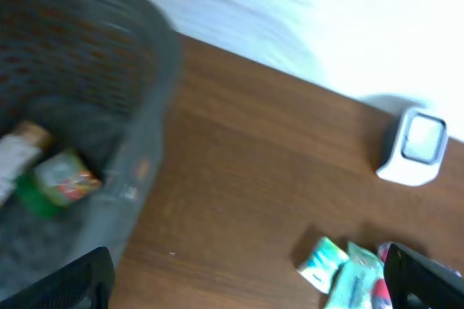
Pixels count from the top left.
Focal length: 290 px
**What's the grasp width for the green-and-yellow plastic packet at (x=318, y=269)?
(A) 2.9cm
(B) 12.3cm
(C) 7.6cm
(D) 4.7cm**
(D) 4.7cm

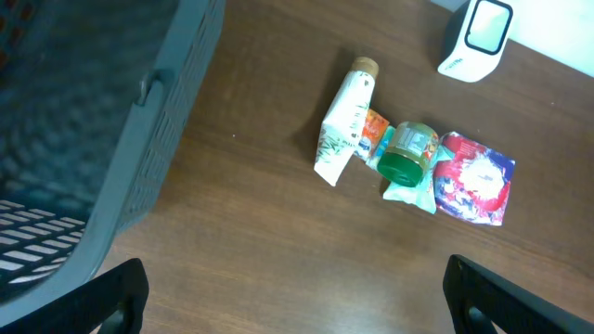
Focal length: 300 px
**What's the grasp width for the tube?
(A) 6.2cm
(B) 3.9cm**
(A) 6.2cm

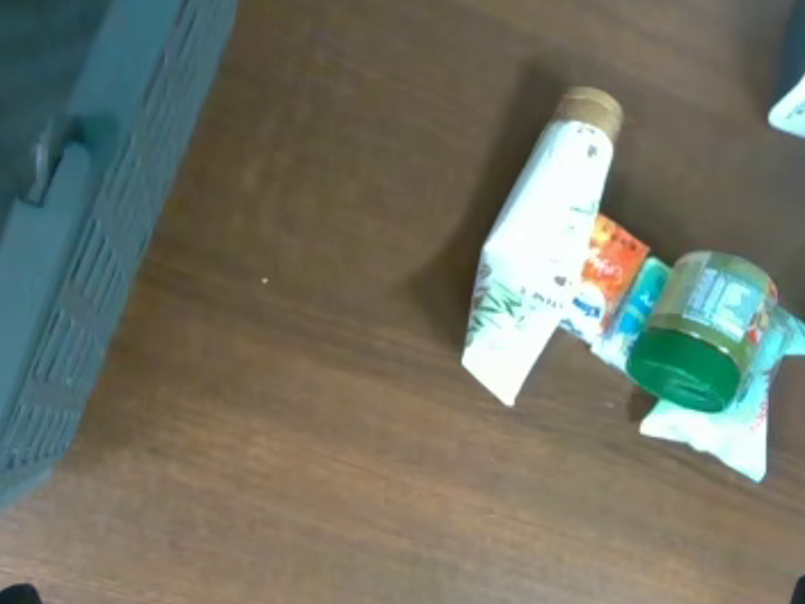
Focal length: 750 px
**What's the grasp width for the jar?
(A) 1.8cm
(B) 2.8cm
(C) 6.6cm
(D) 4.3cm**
(C) 6.6cm

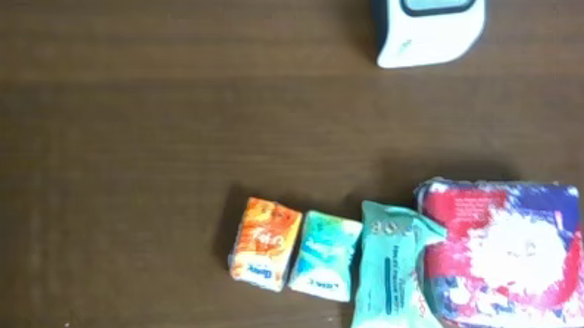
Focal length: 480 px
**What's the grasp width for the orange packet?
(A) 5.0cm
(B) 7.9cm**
(A) 5.0cm

